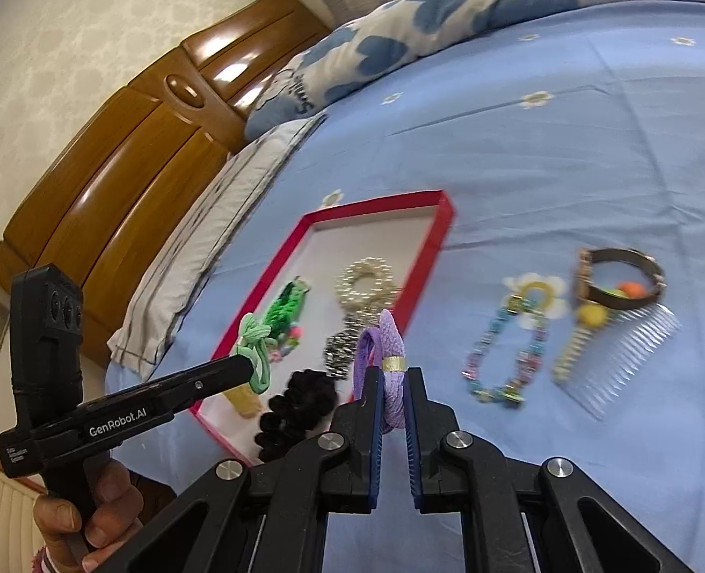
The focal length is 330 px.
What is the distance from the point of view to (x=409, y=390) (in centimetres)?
9.8

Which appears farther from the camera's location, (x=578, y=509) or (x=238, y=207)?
(x=238, y=207)

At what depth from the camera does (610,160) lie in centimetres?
21.0

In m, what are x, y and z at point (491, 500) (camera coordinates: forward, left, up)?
(0.049, -0.025, -0.041)

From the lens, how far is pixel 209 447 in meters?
0.299

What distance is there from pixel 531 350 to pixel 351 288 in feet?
0.588

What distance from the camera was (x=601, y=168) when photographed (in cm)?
21.3

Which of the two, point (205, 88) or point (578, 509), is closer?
point (578, 509)

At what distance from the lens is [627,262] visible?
0.532 ft

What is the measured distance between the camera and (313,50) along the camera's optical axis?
2.801 feet

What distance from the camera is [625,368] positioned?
130 mm

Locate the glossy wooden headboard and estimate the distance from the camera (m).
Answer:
(130,158), 0.819 m

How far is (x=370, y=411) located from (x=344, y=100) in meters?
0.906

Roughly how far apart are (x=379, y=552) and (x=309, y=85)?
3.306ft

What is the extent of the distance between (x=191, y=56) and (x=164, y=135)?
1.215 ft

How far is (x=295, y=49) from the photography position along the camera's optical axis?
1.229 metres

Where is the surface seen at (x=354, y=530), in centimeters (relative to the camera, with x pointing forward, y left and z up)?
(16.6, 0.4, -15.2)

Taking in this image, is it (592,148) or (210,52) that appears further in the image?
(210,52)
